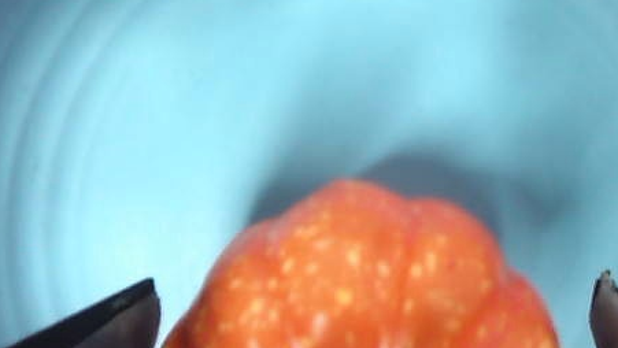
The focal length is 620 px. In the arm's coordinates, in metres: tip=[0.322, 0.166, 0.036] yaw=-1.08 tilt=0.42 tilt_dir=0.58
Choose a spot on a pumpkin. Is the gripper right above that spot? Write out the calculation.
Pumpkin: pixel (361, 343)
Going straight down, the gripper lands at: (377, 295)
Gap right in the picture ≈ -0.002 m
Gap up in the picture ≈ -0.004 m
Picture right, in the arm's axes = (cos(yaw), sin(yaw)) = (cos(-1.08), sin(-1.08)) = (0.471, -0.882)
Picture up, in the arm's axes = (-sin(yaw), cos(yaw)) = (0.882, 0.471)
Move = gap right * picture right + gap up * picture up = -0.002 * (0.471, -0.882) + (-0.004) * (0.882, 0.471) = (-0.004, 0.000) m
New position = tip + move = (0.322, 0.166) + (-0.004, 0.000) = (0.318, 0.166) m
Length of the move = sqrt((-0.004)^2 + 0.000^2) = 0.004 m
Lined up (within 0.02 m)? 0.004 < 0.02, so yes
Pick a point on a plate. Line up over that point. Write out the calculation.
Plate: pixel (339, 14)
Going straight down, the gripper lands at: (377, 295)
Gap right in the picture ≈ -0.012 m
Gap up in the picture ≈ 0.067 m
Picture right, in the arm's axes = (cos(yaw), sin(yaw)) = (cos(-1.08), sin(-1.08)) = (0.471, -0.882)
Picture up, in the arm's axes = (-sin(yaw), cos(yaw)) = (0.882, 0.471)
Move = gap right * picture right + gap up * picture up = -0.012 * (0.471, -0.882) + 0.067 * (0.882, 0.471) = (0.053, 0.042) m
New position = tip + move = (0.322, 0.166) + (0.053, 0.042) = (0.375, 0.208) m
Length of the move = sqrt(0.053^2 + 0.042^2) = 0.068 m
Lined up to begin with (within 0.02 m)? 0.068 >= 0.02, so no
